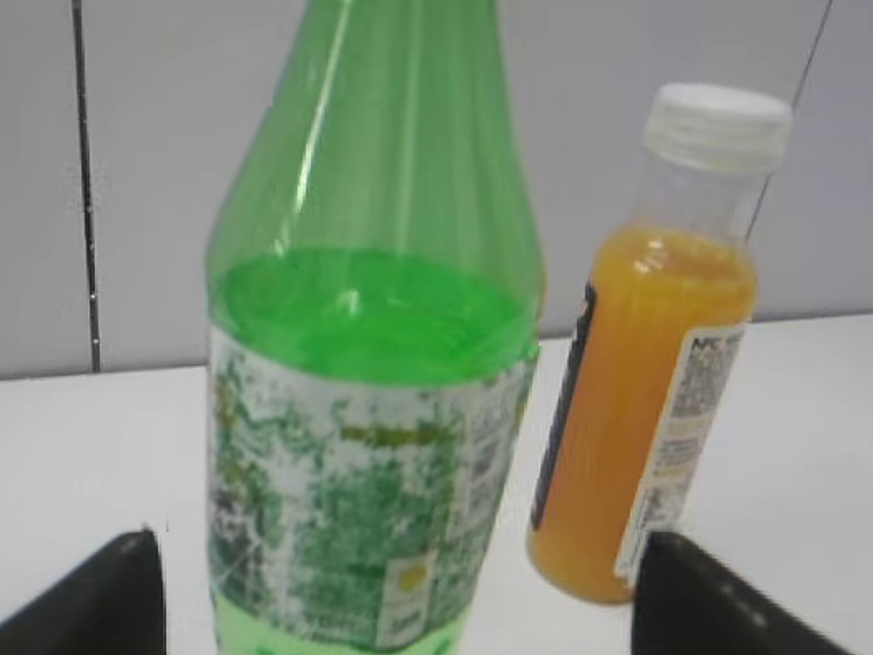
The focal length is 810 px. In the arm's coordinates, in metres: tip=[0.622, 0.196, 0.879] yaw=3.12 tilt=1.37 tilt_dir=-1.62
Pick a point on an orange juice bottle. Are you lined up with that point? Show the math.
Orange juice bottle: at (672, 281)
Where the gripper would land if lowered vertically: below the image
Gap right in the image ~ 0.094 m
Gap up in the image ~ 0.161 m
Image right, in the arm's axes = (cos(yaw), sin(yaw)) = (cos(3.12), sin(3.12)) = (-1.000, 0.022)
Image up, in the arm's axes = (-sin(yaw), cos(yaw)) = (-0.022, -1.000)
Move = gap right * image right + gap up * image up = 0.094 * (-1.000, 0.022) + 0.161 * (-0.022, -1.000) = (-0.098, -0.159) m
Target = tip + move = (0.622, 0.196) + (-0.098, -0.159) = (0.524, 0.037) m
Distance to move = sqrt((-0.098)**2 + (-0.159)**2) = 0.187 m
Lined up (within 0.02 m)? 0.187 >= 0.02, so no
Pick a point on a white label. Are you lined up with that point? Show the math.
White label: at (709, 348)
Where the gripper would land if lowered vertically: below the image
Gap right in the image ~ 0.113 m
Gap up in the image ~ 0.158 m
Image right, in the arm's axes = (cos(yaw), sin(yaw)) = (cos(3.12), sin(3.12)) = (-1.000, 0.022)
Image up, in the arm's axes = (-sin(yaw), cos(yaw)) = (-0.022, -1.000)
Move = gap right * image right + gap up * image up = 0.113 * (-1.000, 0.022) + 0.158 * (-0.022, -1.000) = (-0.116, -0.156) m
Target = tip + move = (0.622, 0.196) + (-0.116, -0.156) = (0.506, 0.040) m
Distance to move = sqrt((-0.116)**2 + (-0.156)**2) = 0.194 m
Lined up (within 0.02 m)? 0.194 >= 0.02, so no
